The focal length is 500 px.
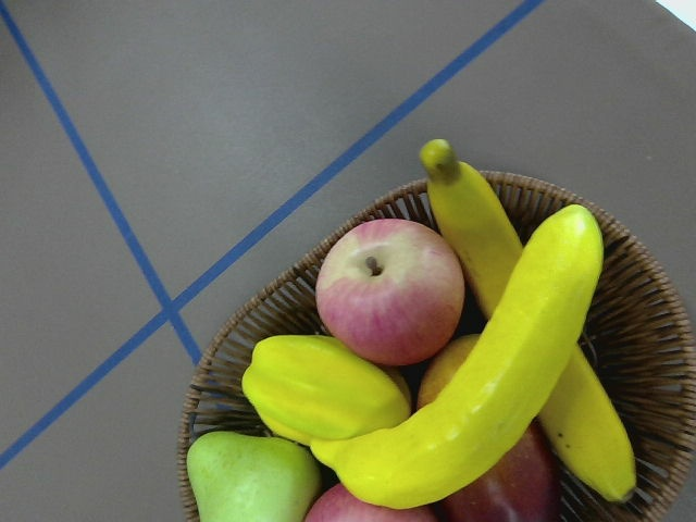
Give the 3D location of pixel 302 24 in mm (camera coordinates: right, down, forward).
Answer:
(-37, -194, 413)

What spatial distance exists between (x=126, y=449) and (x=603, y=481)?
33.2cm

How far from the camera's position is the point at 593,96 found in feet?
1.092

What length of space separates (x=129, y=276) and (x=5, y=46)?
1.024 ft

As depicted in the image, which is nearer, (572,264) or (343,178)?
(572,264)

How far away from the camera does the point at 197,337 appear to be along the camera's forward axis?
388 millimetres

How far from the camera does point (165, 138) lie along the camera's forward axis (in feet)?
1.421

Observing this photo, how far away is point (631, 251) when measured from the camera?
0.270 m

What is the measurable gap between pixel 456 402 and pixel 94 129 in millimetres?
409

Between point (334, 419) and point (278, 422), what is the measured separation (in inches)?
1.53

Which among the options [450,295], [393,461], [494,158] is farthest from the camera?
[494,158]

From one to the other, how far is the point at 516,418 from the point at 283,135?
274 mm

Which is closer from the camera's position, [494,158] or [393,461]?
[393,461]

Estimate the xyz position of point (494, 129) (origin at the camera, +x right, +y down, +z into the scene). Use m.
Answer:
(0.101, -0.090, 0.348)

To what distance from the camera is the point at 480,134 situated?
0.351 meters

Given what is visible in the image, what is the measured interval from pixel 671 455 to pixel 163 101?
0.444m

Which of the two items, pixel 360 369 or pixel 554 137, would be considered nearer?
pixel 360 369

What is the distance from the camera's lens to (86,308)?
0.425 meters

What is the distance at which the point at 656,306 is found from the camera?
0.872ft

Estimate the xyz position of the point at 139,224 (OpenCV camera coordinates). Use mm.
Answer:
(-176, -29, 424)

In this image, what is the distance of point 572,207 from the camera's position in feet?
0.886

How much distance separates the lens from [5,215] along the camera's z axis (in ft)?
1.554

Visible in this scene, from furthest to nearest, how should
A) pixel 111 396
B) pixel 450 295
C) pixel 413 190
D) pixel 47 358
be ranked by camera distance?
pixel 47 358 → pixel 111 396 → pixel 413 190 → pixel 450 295
